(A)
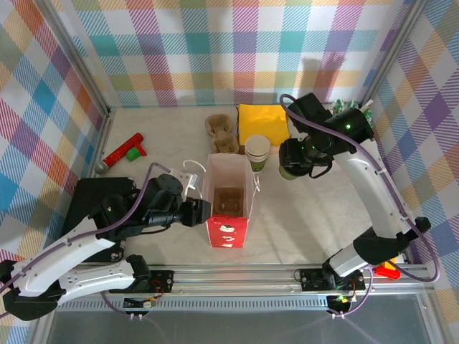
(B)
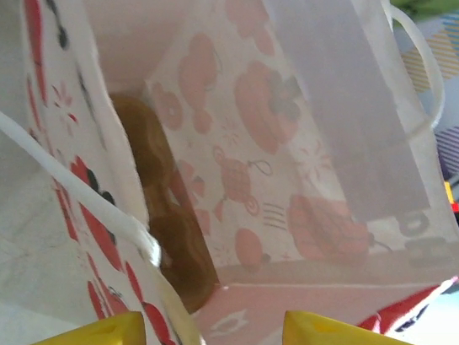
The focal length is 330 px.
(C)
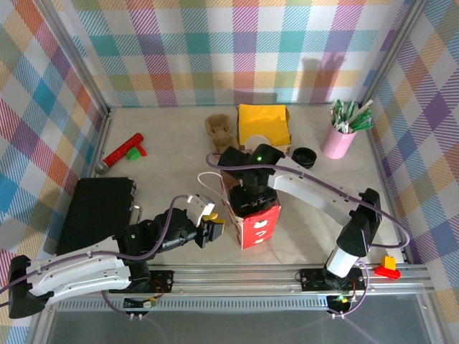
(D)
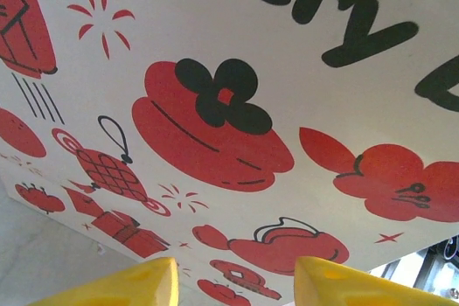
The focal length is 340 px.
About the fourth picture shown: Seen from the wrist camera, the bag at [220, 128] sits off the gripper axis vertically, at 28 millimetres up.
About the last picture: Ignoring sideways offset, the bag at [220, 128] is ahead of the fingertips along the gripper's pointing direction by 36 millimetres.
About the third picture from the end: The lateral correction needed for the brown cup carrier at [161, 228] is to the left.
